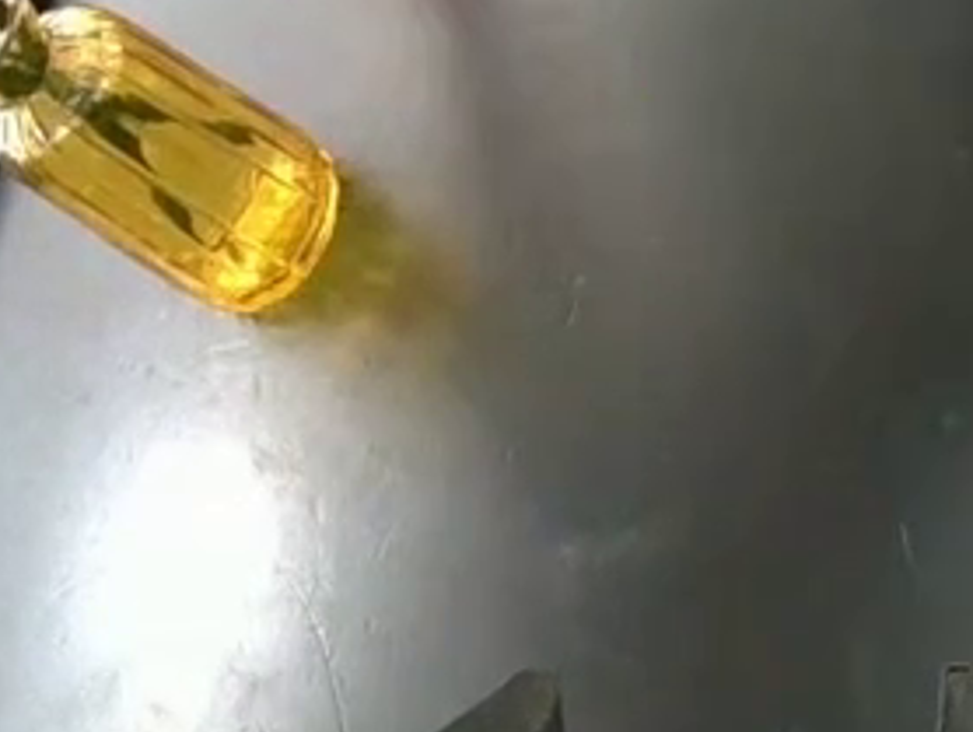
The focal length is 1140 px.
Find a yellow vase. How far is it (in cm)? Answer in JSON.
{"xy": [131, 138], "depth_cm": 31.6}
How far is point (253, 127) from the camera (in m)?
0.345
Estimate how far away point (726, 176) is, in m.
0.308
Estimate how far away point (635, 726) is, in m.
0.279
